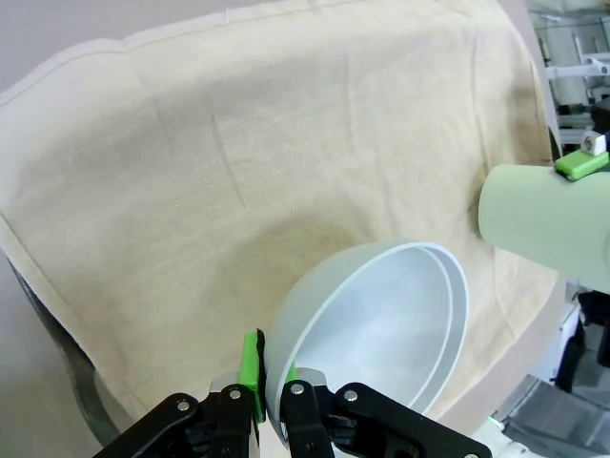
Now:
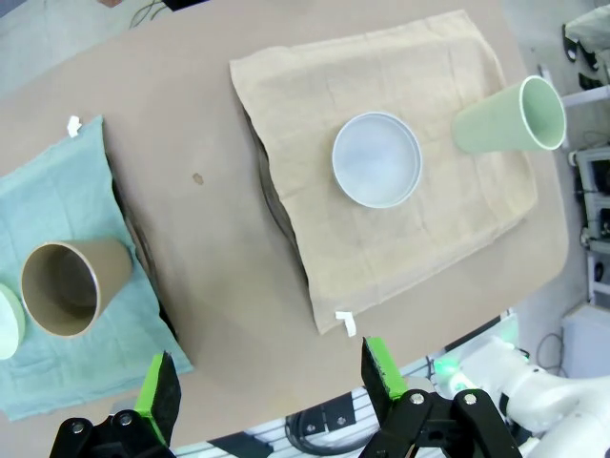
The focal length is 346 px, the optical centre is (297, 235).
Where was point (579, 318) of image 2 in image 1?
hidden
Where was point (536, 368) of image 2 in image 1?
[517, 452]
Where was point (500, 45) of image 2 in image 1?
[523, 37]
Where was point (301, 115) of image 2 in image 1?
[153, 236]
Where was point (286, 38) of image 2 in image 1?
[115, 17]
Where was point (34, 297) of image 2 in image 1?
out of view
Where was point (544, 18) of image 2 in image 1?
out of view
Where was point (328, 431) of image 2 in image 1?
out of view
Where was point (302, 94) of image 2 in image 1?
[150, 178]
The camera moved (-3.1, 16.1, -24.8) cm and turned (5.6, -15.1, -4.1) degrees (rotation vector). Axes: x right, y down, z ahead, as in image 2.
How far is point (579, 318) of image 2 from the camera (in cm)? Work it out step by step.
In image 1: hidden, so can't triangulate
Depth ≈ 152.5 cm
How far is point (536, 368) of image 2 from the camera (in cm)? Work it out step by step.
In image 1: (517, 452)
Lens distortion: too large to triangulate
Depth ≈ 50.6 cm
